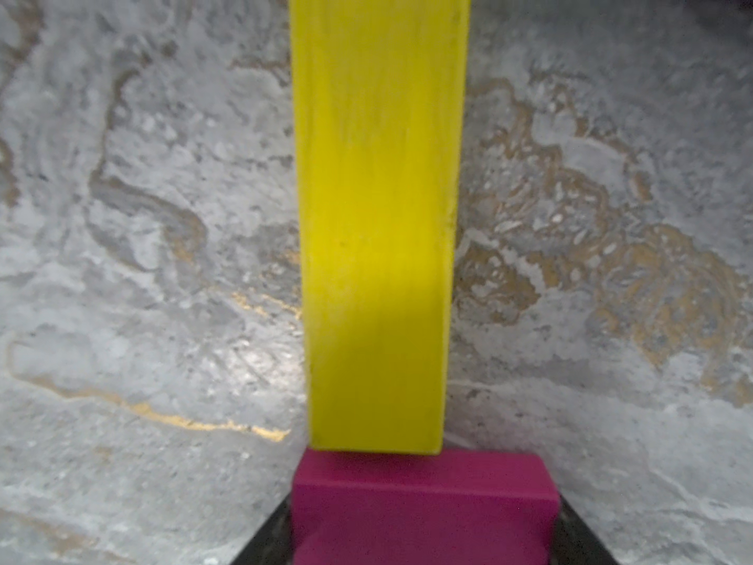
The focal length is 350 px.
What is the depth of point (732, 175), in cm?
7.7
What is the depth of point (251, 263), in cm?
8.1
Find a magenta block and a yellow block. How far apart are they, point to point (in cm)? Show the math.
Magenta block: pixel (447, 519), depth ≈ 8.0 cm
Yellow block: pixel (378, 53), depth ≈ 5.9 cm
Offset across the image ≈ 8.5 cm
Depth offset = 8.0 - 5.9 = 2.1 cm
Distance = √(offset across the image² + depth offset²) = √(8.5² + 2.1²) = 8.8 cm
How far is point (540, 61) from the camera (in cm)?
7.1
